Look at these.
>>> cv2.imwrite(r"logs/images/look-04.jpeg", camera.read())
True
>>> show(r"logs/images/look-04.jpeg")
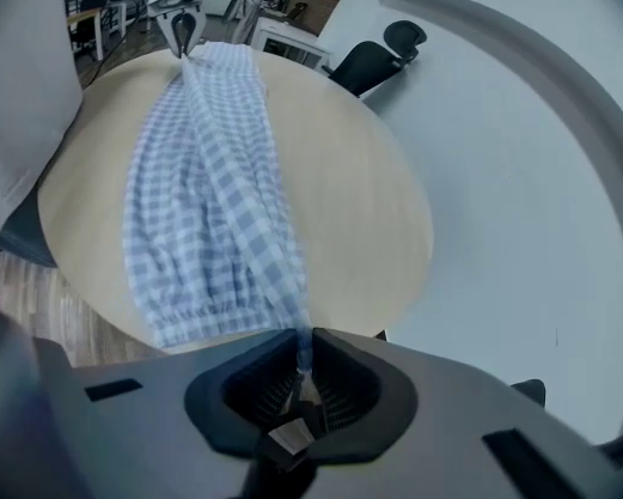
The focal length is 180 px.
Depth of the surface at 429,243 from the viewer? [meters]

0.41 meters

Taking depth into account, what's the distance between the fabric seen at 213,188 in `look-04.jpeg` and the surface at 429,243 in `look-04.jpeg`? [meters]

0.47 meters

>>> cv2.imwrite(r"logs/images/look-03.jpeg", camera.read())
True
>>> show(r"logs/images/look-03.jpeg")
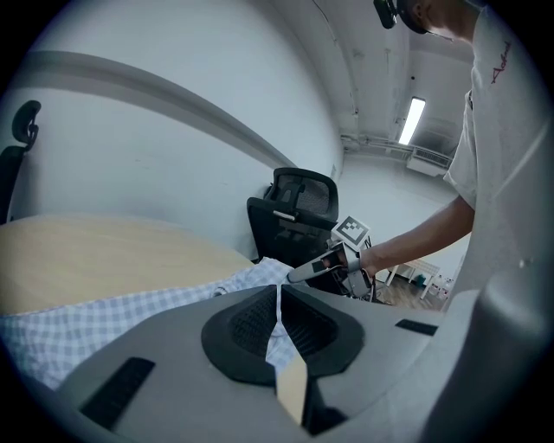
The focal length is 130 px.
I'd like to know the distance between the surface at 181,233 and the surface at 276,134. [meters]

1.25 meters

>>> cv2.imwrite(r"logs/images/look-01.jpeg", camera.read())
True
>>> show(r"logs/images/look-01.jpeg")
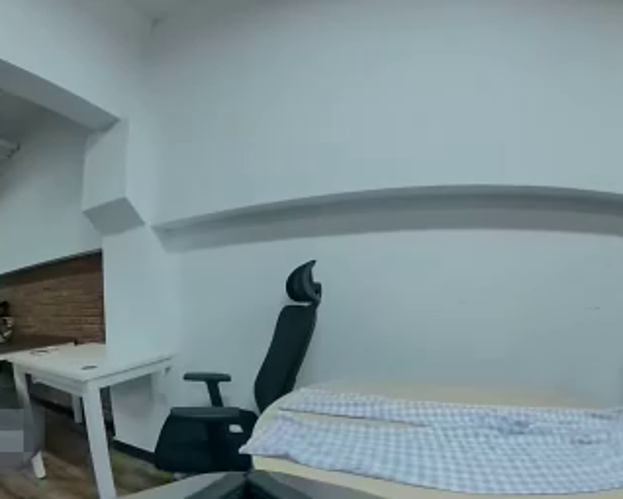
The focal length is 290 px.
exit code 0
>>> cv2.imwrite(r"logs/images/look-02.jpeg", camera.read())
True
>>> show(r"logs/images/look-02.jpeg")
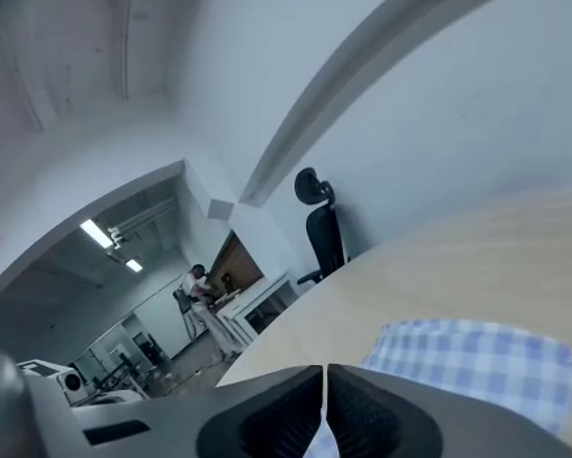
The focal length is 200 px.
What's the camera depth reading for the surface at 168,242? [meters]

5.59 meters

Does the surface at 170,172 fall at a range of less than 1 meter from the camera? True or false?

False

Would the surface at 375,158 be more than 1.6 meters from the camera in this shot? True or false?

False

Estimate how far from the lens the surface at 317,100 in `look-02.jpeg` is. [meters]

0.96 meters

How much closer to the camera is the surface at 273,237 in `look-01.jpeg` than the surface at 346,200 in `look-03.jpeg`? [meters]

1.88 meters

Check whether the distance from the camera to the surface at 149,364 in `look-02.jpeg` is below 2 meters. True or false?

False

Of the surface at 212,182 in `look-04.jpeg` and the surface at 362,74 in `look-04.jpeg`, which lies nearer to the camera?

The surface at 212,182 in `look-04.jpeg`

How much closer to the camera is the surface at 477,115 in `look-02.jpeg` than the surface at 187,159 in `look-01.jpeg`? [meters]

1.10 meters

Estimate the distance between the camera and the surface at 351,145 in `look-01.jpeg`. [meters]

1.40 meters

